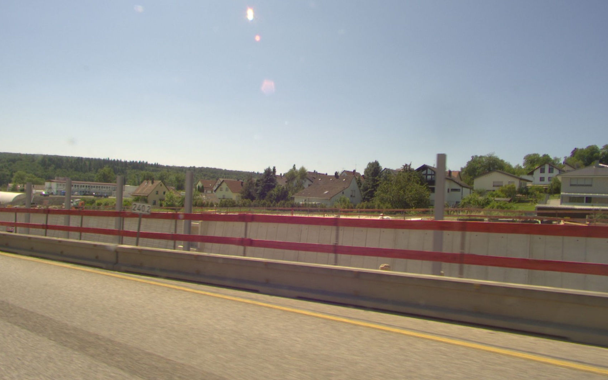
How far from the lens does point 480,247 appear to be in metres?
28.8

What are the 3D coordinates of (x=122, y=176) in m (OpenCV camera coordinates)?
(-9.14, -0.67, 17.43)

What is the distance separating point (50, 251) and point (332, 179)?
7123 centimetres

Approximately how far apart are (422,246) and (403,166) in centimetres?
4607

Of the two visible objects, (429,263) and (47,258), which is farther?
(429,263)

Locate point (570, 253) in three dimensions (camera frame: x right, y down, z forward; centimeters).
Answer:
(1891, 436, 2580)

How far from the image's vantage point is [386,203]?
5588 cm

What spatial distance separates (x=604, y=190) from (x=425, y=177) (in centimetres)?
2866

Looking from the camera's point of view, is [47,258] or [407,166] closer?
[47,258]

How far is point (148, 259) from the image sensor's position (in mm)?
6884

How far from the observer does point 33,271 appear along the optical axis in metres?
7.02

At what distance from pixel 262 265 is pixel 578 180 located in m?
57.1

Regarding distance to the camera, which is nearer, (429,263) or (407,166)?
(429,263)

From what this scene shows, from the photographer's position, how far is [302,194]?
74.0m

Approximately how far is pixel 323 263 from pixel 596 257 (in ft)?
68.3

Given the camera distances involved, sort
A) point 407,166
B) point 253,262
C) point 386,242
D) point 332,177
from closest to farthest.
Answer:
1. point 386,242
2. point 253,262
3. point 407,166
4. point 332,177

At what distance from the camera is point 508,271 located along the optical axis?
27409mm

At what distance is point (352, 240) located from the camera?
112ft

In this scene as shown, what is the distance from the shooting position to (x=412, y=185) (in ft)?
209

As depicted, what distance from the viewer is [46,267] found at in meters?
7.42

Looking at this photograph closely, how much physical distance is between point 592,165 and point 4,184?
269 feet

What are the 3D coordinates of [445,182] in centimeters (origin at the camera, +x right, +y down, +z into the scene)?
(386, -21, 981)

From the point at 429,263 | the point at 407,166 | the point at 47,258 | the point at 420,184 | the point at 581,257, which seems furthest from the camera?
the point at 407,166
